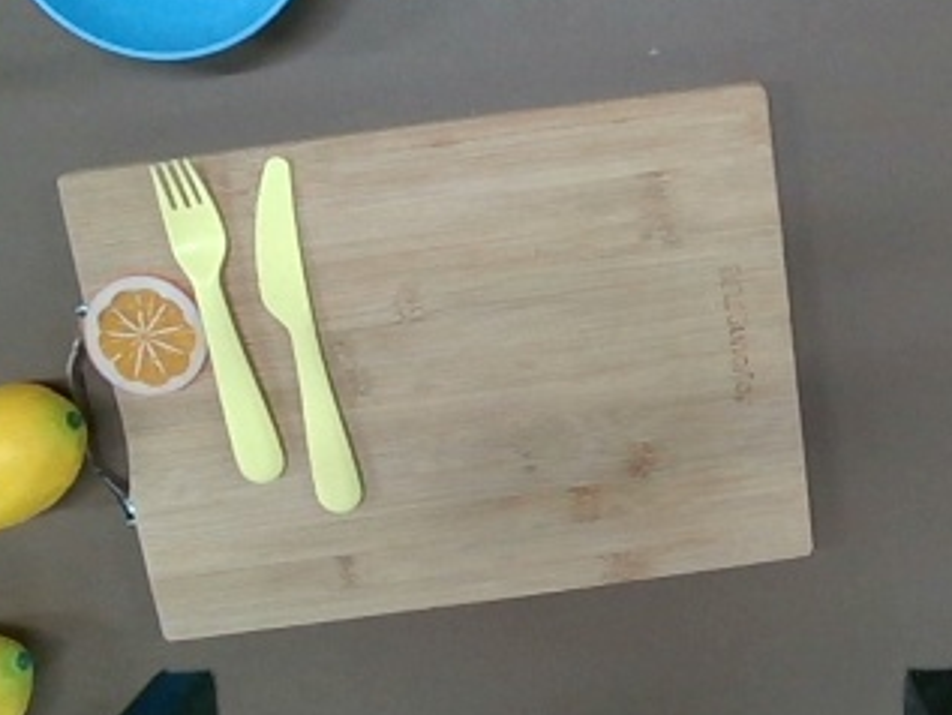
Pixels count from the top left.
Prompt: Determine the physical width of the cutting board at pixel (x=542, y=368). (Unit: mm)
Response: About 239 mm.

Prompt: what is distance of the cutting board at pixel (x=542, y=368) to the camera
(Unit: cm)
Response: 56.0 cm, roughly.

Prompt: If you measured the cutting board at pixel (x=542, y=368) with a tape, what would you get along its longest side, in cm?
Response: It measures roughly 34.3 cm.

